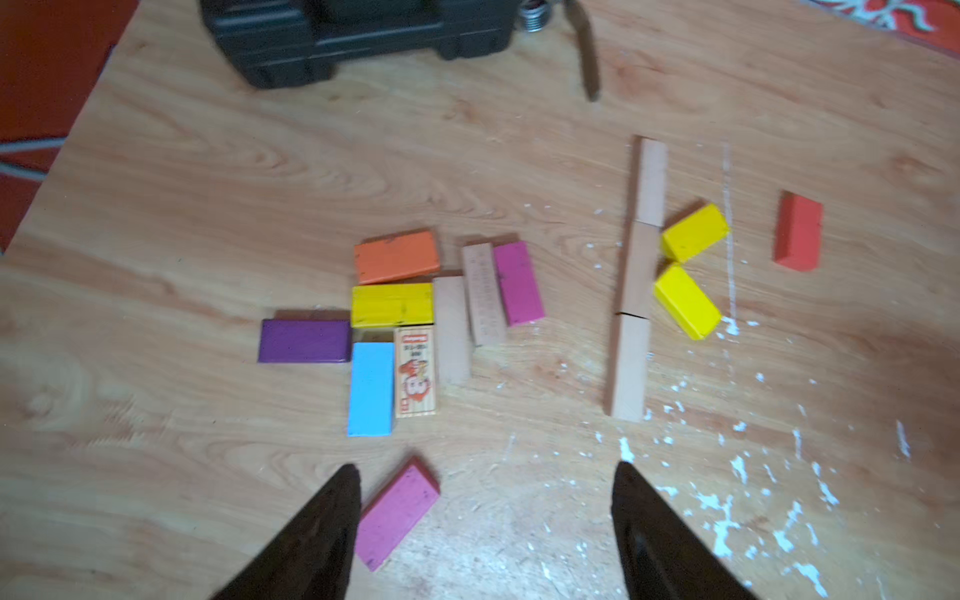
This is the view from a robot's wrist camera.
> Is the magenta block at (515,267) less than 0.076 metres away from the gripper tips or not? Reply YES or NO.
NO.
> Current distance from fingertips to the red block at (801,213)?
About 0.378 metres.
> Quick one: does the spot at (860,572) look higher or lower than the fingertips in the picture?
Lower.
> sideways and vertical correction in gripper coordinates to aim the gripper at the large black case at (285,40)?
Left: 0.141 metres and up: 0.128 metres.
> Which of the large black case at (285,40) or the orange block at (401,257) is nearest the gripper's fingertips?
The orange block.
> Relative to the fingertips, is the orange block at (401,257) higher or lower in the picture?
Higher.
